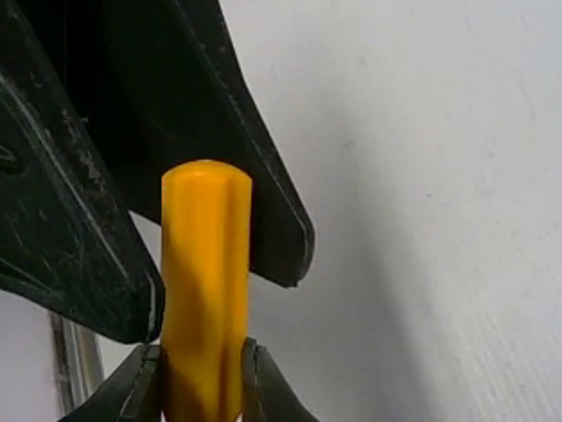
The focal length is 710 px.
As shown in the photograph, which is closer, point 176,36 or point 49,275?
point 49,275

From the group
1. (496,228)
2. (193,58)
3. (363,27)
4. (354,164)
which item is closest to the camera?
(193,58)

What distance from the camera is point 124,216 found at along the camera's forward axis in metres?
0.114

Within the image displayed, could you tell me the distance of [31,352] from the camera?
1.555 feet

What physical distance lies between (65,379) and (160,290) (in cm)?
37.5

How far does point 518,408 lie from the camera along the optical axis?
11.78 inches

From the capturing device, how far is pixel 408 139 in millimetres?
372

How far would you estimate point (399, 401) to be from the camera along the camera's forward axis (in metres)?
0.328

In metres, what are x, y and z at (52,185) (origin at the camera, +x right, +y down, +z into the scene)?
(-0.038, -0.004, 0.115)

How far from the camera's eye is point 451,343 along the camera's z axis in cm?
32.4

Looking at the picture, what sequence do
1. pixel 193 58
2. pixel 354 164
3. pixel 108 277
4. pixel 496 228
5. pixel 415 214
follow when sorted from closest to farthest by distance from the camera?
pixel 108 277
pixel 193 58
pixel 496 228
pixel 415 214
pixel 354 164

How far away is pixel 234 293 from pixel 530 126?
246 millimetres

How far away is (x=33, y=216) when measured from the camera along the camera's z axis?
12.0cm

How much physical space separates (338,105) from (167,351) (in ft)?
0.946

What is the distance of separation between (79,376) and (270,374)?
36.3 cm

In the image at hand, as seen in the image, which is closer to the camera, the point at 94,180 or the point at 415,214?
the point at 94,180

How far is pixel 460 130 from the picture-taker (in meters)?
0.358

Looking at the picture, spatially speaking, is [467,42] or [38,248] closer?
[38,248]

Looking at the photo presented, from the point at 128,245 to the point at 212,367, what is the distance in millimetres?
34

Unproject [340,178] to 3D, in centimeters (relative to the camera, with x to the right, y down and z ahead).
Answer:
(3.1, -1.7, 38.7)

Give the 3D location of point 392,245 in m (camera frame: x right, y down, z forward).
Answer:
(0.055, 0.018, 0.357)

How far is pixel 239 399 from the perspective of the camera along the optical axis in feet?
0.351
